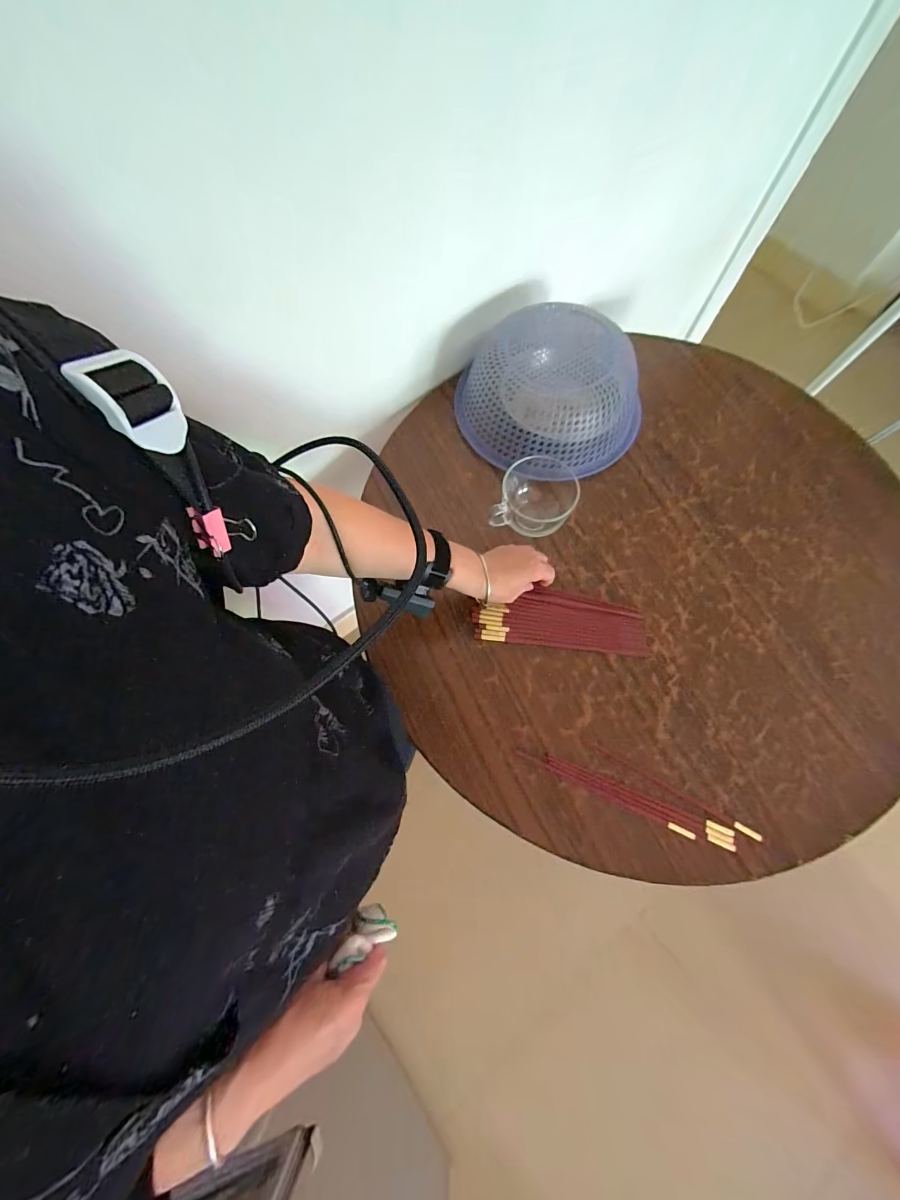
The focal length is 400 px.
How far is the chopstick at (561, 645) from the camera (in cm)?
55.5
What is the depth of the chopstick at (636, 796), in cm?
49.8
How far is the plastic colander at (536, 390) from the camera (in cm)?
62.9
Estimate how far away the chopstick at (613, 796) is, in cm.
49.8
